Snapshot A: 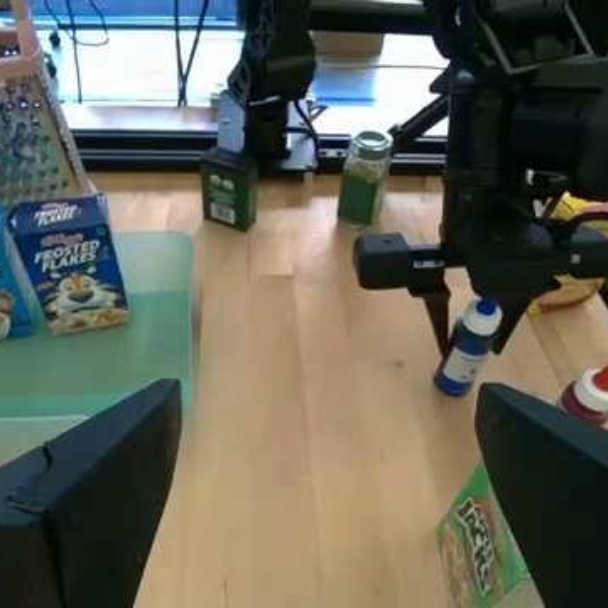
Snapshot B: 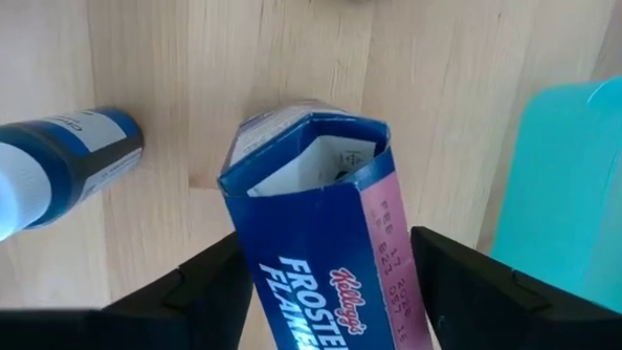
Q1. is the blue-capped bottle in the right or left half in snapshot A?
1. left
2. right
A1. 2

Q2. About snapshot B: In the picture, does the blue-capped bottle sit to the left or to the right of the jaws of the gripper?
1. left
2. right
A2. 1

